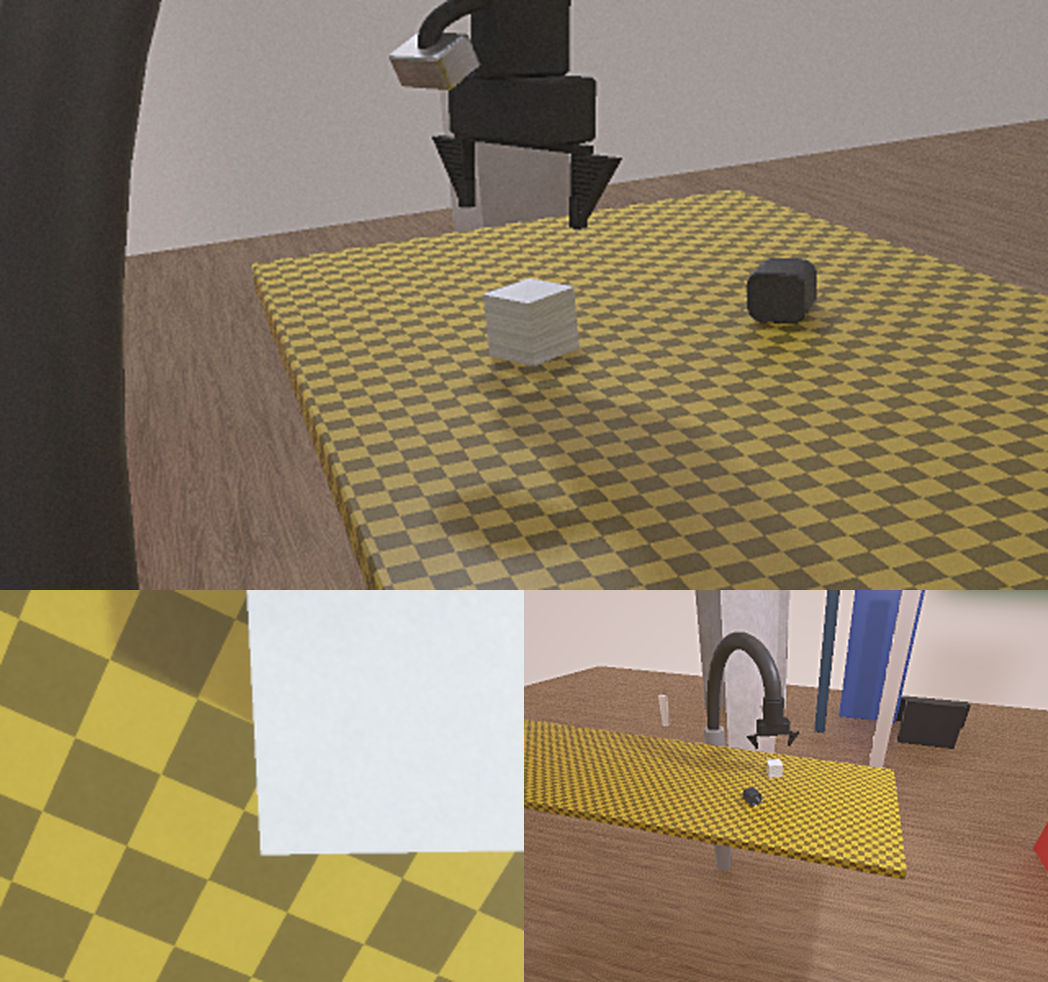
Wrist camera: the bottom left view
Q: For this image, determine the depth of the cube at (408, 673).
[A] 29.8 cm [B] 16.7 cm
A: B
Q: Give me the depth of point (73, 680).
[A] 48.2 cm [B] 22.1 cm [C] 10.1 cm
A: B
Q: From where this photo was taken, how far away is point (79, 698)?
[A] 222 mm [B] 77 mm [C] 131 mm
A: A
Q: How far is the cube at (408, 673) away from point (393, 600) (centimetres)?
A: 1.1 cm
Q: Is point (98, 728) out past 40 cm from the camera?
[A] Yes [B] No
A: B
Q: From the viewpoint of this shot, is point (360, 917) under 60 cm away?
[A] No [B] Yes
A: B
